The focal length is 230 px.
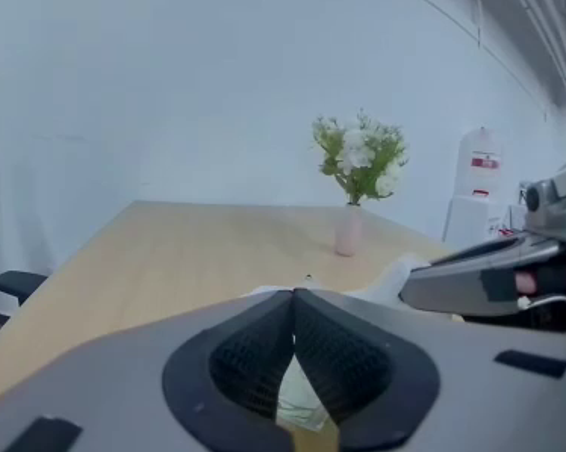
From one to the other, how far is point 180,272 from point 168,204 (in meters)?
0.475

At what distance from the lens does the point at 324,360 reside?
0.298 ft

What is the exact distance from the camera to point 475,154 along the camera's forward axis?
118.9 cm

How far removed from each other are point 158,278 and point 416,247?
0.655 m

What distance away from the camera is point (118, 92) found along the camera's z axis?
628mm

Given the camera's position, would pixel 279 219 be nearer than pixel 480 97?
Yes

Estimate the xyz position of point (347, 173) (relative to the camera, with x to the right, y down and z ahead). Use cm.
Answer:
(13.0, -10.5, 43.7)

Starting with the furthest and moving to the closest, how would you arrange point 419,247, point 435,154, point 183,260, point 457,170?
point 457,170
point 435,154
point 419,247
point 183,260

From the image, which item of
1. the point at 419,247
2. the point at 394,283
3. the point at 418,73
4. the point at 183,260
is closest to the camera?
the point at 394,283

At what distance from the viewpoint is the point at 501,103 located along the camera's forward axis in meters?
1.395

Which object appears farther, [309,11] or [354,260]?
[309,11]

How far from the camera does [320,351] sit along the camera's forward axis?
0.093 metres

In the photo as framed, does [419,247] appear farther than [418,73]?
No

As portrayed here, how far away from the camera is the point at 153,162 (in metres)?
0.750

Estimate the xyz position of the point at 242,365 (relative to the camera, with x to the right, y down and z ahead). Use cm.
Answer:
(-1.5, 5.2, 8.0)

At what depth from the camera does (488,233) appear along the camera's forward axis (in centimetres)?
121.8

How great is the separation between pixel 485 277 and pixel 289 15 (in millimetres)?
1089

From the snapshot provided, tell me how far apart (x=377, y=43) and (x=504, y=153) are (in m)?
1.177

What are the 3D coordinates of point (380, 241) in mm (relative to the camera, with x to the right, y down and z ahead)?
(292, 52, 658)

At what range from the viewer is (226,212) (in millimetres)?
781

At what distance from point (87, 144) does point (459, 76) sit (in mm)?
2144

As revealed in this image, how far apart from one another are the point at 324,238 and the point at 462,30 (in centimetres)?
192.8

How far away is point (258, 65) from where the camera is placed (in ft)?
2.443
